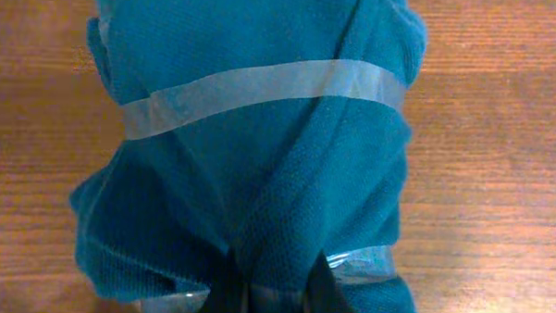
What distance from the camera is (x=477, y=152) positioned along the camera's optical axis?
0.521 ft

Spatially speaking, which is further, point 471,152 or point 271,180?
point 471,152

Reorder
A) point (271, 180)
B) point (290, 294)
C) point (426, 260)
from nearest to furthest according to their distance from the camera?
point (290, 294) < point (271, 180) < point (426, 260)

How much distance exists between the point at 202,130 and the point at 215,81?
18 millimetres

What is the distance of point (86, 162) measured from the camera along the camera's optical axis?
160mm

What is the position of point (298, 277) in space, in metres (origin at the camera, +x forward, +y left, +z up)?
(0.070, -0.005, -0.028)

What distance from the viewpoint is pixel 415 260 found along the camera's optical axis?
0.154m

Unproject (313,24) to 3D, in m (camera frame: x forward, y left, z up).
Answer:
(0.109, -0.013, 0.048)

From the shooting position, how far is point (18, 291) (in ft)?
0.507

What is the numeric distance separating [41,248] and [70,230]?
18 mm

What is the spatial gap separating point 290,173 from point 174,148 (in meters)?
0.042

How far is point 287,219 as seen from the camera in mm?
84

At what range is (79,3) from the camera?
16.9cm

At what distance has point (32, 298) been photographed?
0.154 meters

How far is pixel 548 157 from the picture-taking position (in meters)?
0.158

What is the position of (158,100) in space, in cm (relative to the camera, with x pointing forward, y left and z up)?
(10.6, 4.2, 2.0)

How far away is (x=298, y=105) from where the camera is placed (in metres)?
0.100

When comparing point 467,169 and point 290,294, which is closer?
point 290,294

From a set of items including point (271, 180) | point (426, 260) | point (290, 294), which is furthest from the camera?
point (426, 260)

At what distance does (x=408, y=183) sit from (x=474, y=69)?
0.242 ft

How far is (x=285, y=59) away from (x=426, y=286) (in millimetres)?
133

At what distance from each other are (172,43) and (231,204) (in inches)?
2.41
